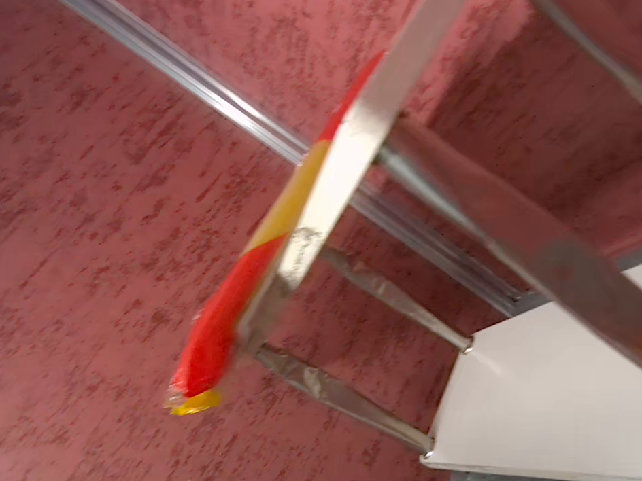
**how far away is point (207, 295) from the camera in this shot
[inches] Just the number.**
29

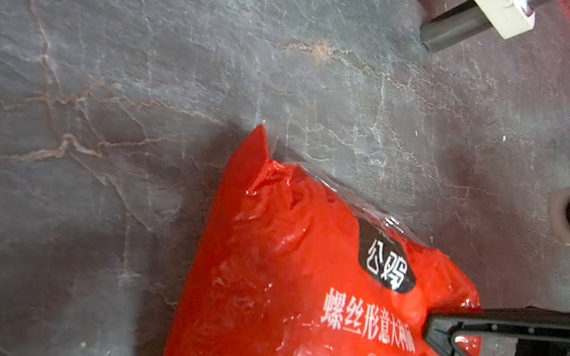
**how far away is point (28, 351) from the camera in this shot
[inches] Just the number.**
4

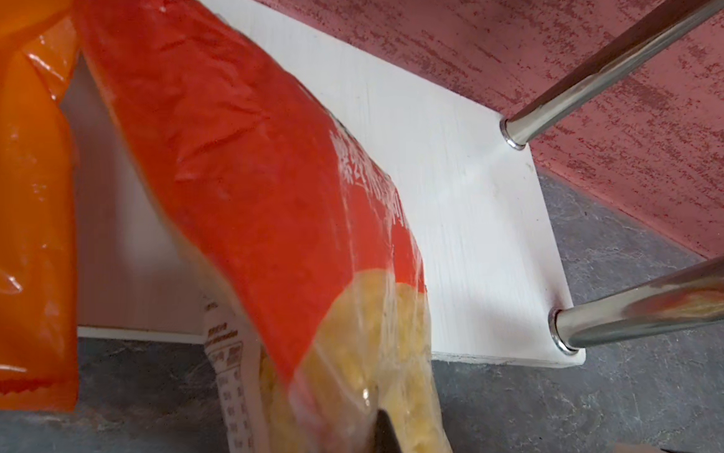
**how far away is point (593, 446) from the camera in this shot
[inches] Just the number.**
15

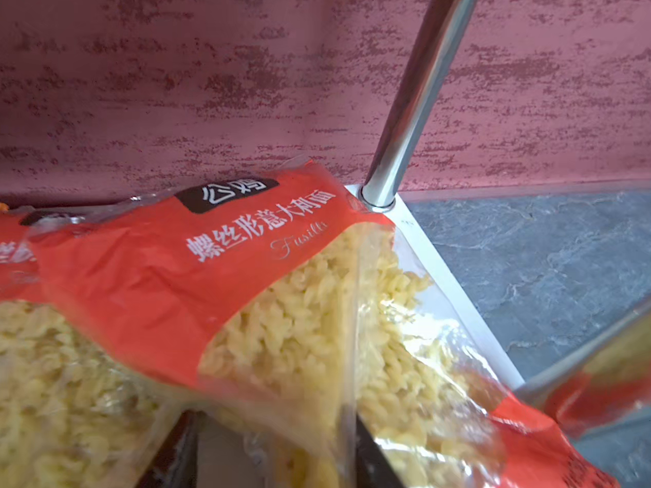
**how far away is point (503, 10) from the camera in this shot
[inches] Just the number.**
11

